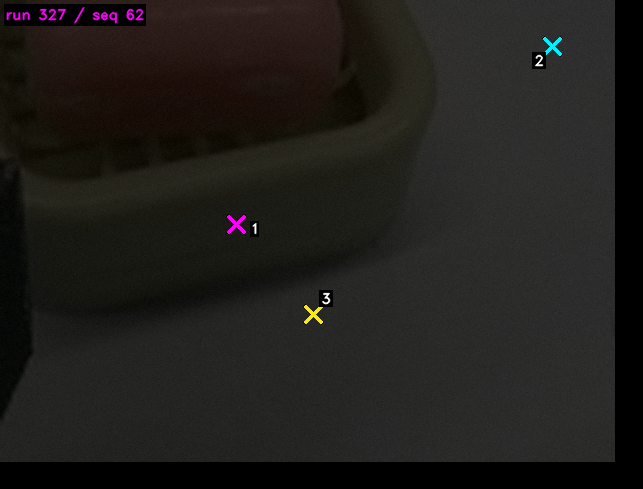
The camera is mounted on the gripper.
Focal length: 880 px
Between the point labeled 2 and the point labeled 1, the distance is 10 cm.
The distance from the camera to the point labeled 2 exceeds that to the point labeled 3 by 4 cm.
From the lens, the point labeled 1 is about 15 cm away.
